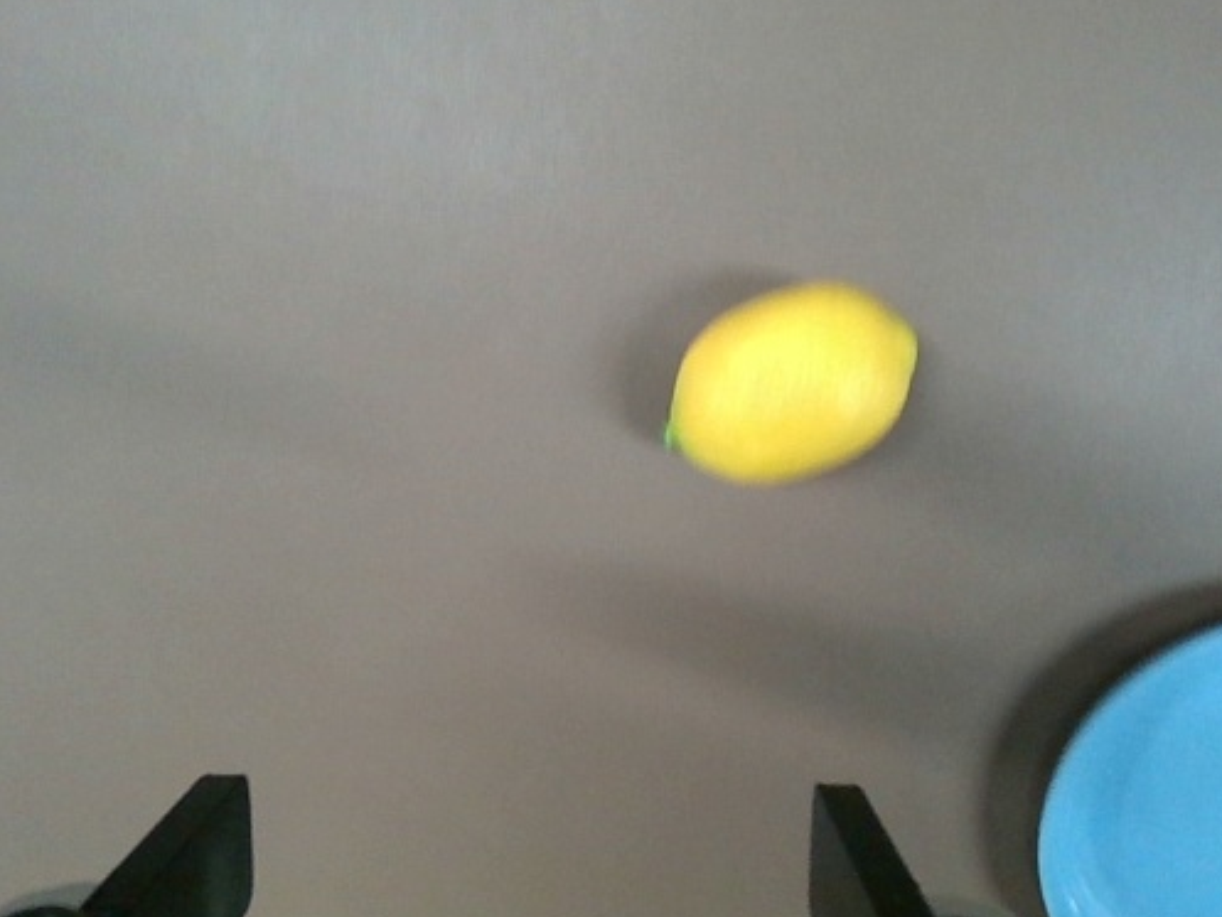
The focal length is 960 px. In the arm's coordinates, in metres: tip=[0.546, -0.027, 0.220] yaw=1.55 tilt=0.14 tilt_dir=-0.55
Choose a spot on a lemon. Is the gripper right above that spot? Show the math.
Lemon: at (795, 379)
Where the gripper would land: (607, 506)
Error right in the image ≈ 0.066 m
Error up in the image ≈ 0.058 m
Image right, in the arm's axes = (cos(yaw), sin(yaw)) = (cos(1.55), sin(1.55)) = (0.021, 1.000)
Image up, in the arm's axes = (-sin(yaw), cos(yaw)) = (-1.000, 0.021)
Move = error right * image right + error up * image up = 0.066 * (0.021, 1.000) + 0.058 * (-1.000, 0.021) = (-0.057, 0.067) m
Goal = tip + move = (0.546, -0.027) + (-0.057, 0.067) = (0.489, 0.040) m
Distance to move = sqrt((-0.057)^2 + 0.067^2) = 0.088 m
Lined up (within 0.02 m)? 0.088 >= 0.02, so no
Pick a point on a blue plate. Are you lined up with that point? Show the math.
Blue plate: at (1206, 829)
Where the gripper would land: (607, 506)
Error right in the image ≈ 0.248 m
Error up in the image ≈ -0.138 m
Image right, in the arm's axes = (cos(yaw), sin(yaw)) = (cos(1.55), sin(1.55)) = (0.021, 1.000)
Image up, in the arm's axes = (-sin(yaw), cos(yaw)) = (-1.000, 0.021)
Move = error right * image right + error up * image up = 0.248 * (0.021, 1.000) + (-0.138) * (-1.000, 0.021) = (0.143, 0.245) m
Goal = tip + move = (0.546, -0.027) + (0.143, 0.245) = (0.689, 0.218) m
Distance to move = sqrt(0.143^2 + 0.245^2) = 0.284 m
Lined up (within 0.02 m)? 0.284 >= 0.02, so no
